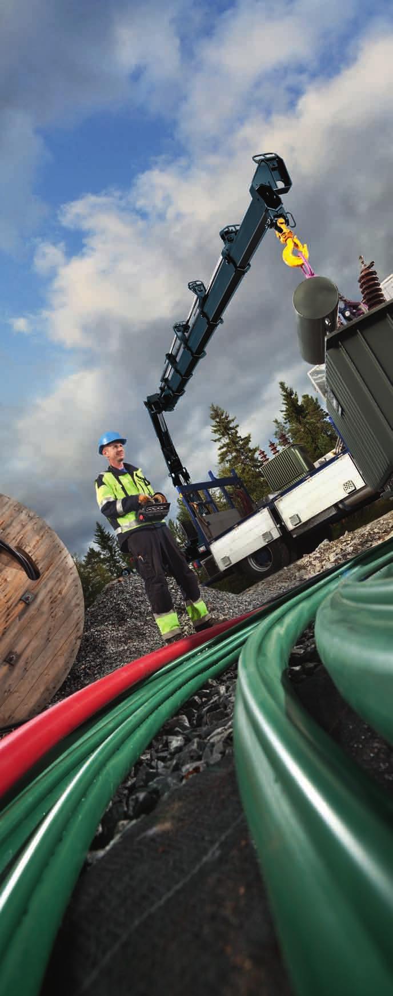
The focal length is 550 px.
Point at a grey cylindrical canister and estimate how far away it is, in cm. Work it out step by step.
Position in the image: (315, 316)
Edges: (312, 363), (318, 277)
Span in pixels = sqrt((318 - 312)**2 + (363 - 277)**2) = 86 px
Actual span ~ 67.1 cm
Distance from the camera = focal length * actual span / span in pixels = 550 * 67.1 / 86 = 429.1 cm
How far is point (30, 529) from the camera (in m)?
5.117
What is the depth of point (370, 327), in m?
3.904
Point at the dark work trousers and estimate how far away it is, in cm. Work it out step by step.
Position in the image: (156, 564)
Edges: (141, 526), (172, 608)
Span in pixels = sqrt((172 - 141)**2 + (608 - 526)**2) = 88 px
Actual span ~ 78.3 cm
Distance from the camera = focal length * actual span / span in pixels = 550 * 78.3 / 88 = 489.4 cm
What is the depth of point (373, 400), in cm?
391.9
